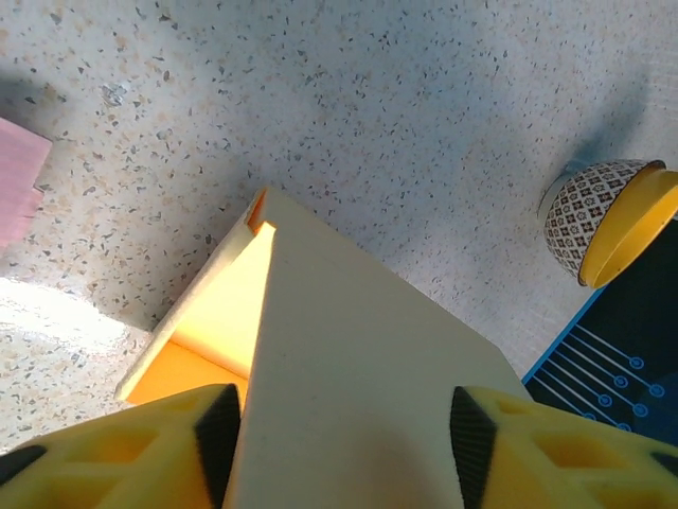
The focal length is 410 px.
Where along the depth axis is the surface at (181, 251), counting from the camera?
19.0 centimetres

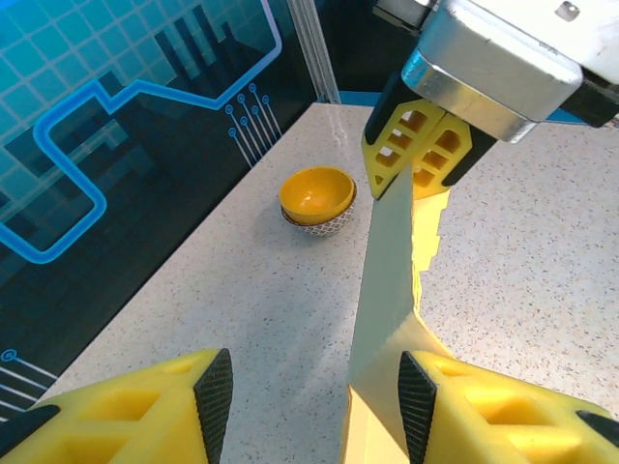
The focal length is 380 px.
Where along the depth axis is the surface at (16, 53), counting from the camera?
45.0 centimetres

